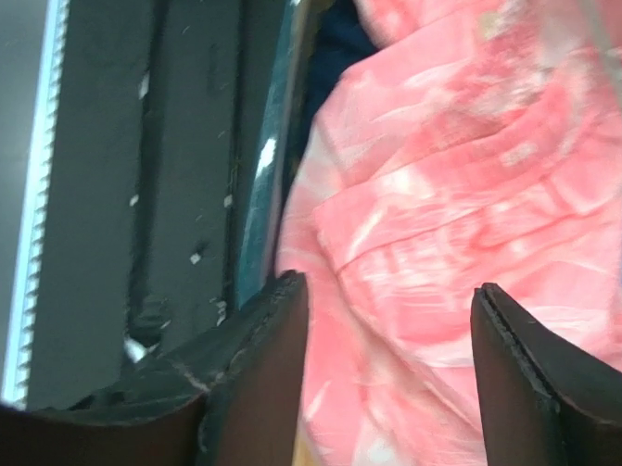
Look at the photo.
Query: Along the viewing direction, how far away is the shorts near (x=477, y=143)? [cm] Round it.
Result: 28 centimetres.
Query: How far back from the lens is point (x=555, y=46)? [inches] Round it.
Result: 10 inches.
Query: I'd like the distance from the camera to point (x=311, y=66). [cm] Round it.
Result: 39 centimetres.
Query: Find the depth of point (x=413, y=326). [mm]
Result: 288 millimetres.
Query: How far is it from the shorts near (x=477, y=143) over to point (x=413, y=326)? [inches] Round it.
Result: 4 inches.
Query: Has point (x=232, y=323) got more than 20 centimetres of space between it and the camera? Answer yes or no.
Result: No.
